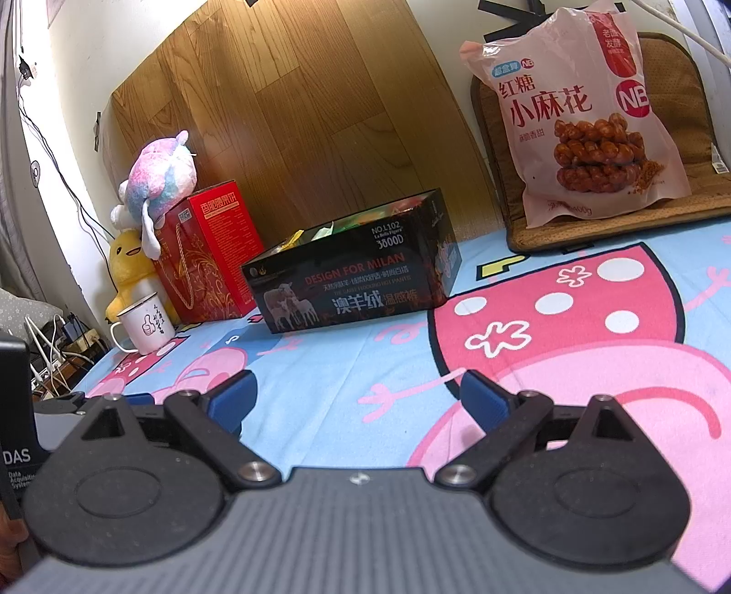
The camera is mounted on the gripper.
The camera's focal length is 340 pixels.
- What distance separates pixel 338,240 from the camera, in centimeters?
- 28.0 centimeters
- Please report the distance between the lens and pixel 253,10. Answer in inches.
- 14.7 inches
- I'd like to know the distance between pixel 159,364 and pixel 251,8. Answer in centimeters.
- 55.7 centimeters
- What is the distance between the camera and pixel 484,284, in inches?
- 10.8 inches
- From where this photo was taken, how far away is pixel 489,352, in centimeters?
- 19.2 centimeters
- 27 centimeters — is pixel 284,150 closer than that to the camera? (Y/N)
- N
